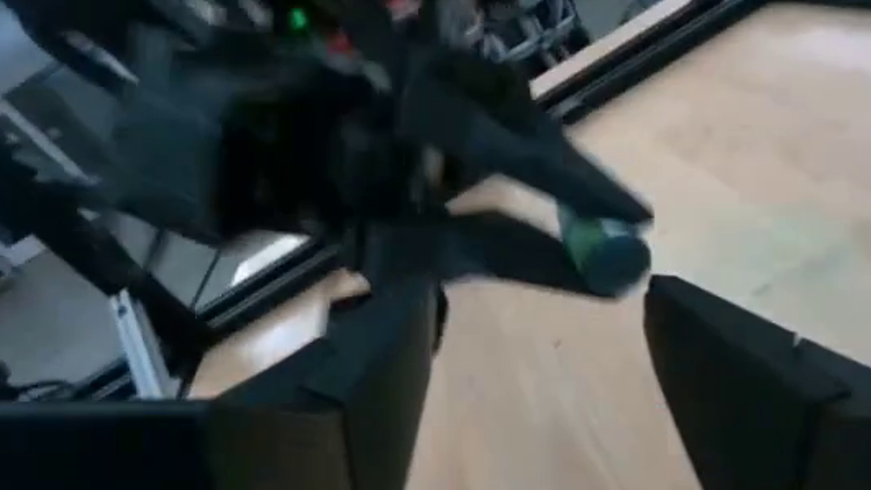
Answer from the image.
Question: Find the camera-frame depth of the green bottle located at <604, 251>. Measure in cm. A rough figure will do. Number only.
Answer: 14

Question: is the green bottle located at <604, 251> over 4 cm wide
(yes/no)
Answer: no

